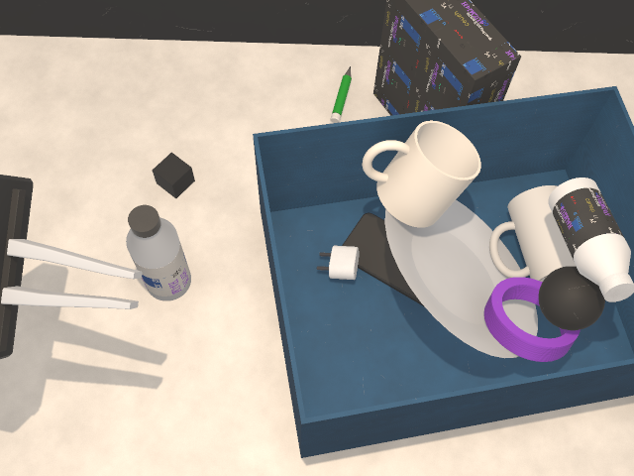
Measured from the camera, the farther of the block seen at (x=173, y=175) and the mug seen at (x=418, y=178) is the block.
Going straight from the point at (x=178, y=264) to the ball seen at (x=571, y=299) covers 41 cm.
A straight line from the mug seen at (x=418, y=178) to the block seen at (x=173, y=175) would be 32 cm long.
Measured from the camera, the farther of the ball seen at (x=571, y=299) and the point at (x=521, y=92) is the point at (x=521, y=92).
